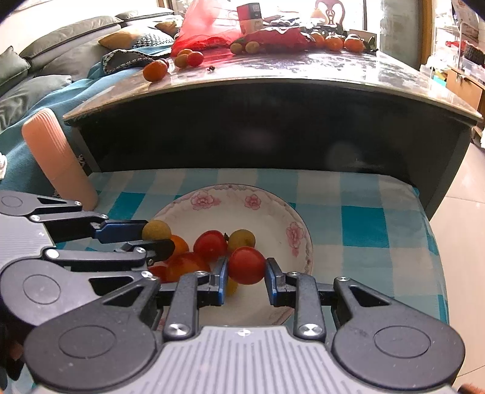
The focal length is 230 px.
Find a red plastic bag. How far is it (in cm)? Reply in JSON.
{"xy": [211, 22], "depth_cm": 48.2}
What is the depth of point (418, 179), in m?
0.25
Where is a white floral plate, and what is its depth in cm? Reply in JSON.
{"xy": [226, 208], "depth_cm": 26.5}
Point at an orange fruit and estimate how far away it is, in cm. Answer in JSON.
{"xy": [154, 71], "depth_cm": 26.0}
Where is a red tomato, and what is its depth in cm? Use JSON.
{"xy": [246, 264], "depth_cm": 13.5}
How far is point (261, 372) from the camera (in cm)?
4.2
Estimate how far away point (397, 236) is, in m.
0.21
